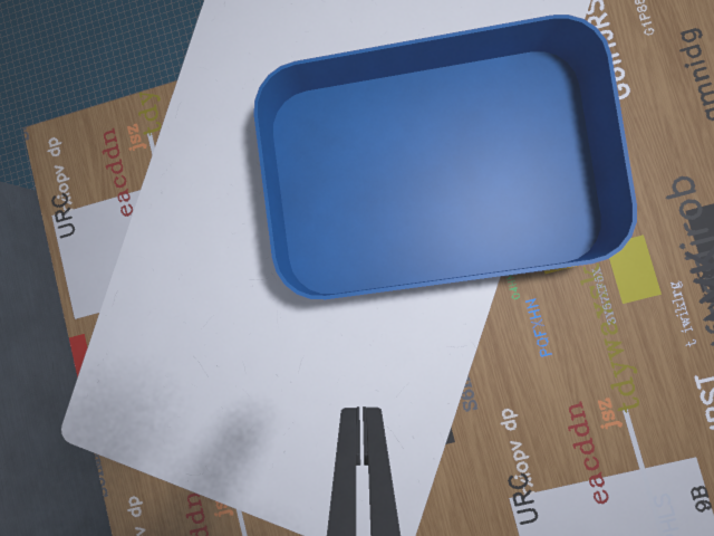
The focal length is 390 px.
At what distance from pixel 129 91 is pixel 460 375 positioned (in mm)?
1144

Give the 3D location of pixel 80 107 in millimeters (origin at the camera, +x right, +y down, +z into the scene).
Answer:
(-748, -434, 1057)

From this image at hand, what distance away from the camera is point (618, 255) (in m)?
0.340

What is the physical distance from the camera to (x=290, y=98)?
0.363 metres

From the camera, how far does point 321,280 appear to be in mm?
356

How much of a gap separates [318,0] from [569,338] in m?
0.385

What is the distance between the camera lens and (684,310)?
1.097 ft

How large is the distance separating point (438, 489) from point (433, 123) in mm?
327

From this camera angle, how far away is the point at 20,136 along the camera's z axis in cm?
106.7

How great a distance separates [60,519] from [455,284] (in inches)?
21.16

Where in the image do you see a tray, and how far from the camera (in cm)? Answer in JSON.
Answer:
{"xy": [445, 159], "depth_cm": 35.1}

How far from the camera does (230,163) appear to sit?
1.210 feet

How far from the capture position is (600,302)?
34.0 centimetres

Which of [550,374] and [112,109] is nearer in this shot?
[550,374]

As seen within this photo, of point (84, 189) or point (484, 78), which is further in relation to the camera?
point (84, 189)

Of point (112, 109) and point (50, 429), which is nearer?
point (112, 109)

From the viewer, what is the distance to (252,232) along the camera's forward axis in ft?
1.198

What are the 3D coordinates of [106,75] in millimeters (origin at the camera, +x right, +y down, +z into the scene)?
(-677, -520, 1054)
